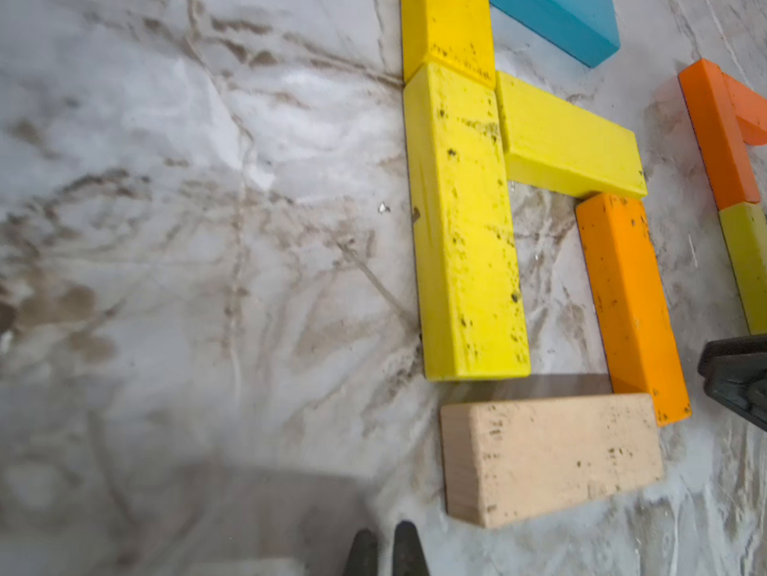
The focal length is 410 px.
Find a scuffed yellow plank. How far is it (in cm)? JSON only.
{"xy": [464, 231], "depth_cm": 11.6}
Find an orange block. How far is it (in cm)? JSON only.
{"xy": [645, 369], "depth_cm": 15.4}
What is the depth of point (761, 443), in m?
0.226
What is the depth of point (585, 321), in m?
0.163
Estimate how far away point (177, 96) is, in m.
0.097
